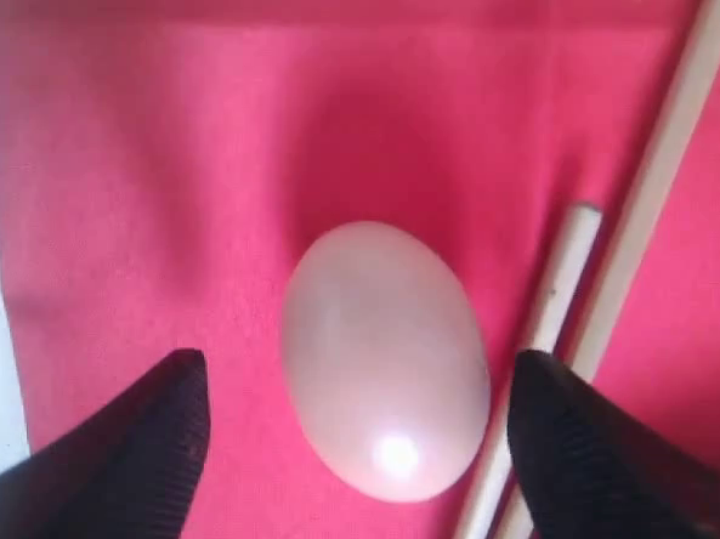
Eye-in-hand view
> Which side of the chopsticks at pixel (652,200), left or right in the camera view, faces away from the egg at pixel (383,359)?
right
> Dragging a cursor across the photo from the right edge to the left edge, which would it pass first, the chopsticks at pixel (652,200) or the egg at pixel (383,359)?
the chopsticks
